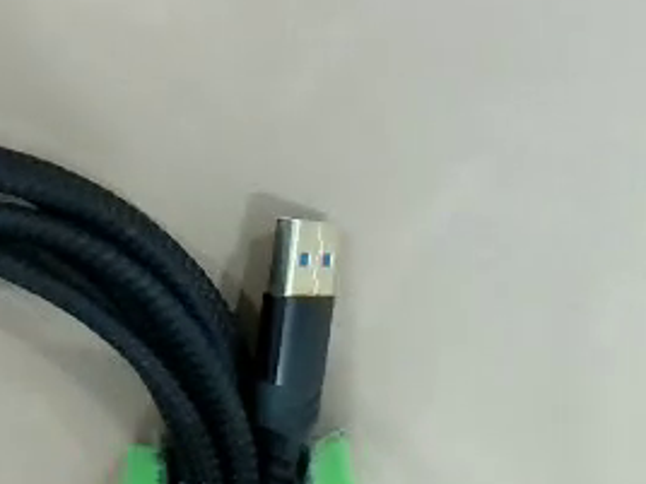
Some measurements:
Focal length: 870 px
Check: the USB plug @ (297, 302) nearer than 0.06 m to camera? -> No.
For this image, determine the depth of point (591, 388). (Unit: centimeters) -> 15.8
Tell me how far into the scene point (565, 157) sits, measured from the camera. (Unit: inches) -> 5.7
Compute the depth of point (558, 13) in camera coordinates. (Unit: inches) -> 5.5
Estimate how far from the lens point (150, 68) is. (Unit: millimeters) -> 132
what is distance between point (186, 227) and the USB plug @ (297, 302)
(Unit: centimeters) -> 2.3
